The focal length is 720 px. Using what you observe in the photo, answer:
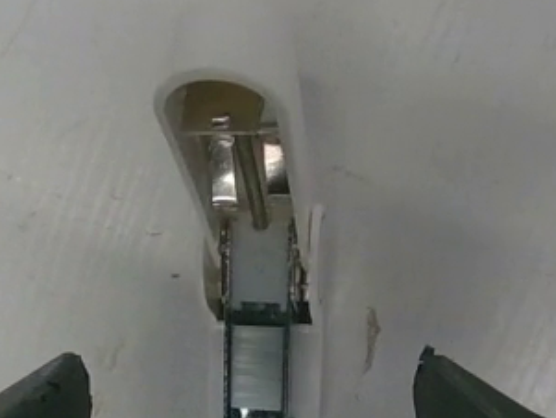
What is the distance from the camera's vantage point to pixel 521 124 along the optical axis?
0.175 meters

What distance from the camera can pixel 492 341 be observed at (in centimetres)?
17.1

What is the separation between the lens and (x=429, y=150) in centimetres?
17.7

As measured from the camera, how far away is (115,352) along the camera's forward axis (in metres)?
0.183

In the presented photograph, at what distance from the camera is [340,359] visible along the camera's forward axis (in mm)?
176

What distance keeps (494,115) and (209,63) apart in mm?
89

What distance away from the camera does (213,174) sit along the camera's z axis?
0.144m

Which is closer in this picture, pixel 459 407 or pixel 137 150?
pixel 459 407

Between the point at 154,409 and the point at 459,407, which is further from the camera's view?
the point at 154,409

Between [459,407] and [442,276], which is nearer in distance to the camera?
[459,407]

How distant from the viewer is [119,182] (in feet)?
0.612

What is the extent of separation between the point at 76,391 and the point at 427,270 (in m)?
0.087

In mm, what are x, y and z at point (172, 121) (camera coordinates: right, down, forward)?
(-18, -14, 121)

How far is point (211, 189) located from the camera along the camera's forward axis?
5.84 inches

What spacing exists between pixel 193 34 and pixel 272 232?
5.6 centimetres

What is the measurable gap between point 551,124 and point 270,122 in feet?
0.277

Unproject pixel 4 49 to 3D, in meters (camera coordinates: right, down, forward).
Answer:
(-0.073, -0.042, 0.193)

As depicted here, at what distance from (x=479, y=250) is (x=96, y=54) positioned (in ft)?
0.357

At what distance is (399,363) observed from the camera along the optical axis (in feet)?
0.570

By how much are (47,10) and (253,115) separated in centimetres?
9.9

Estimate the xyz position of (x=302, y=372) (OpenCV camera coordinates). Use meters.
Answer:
(0.006, 0.041, 0.177)
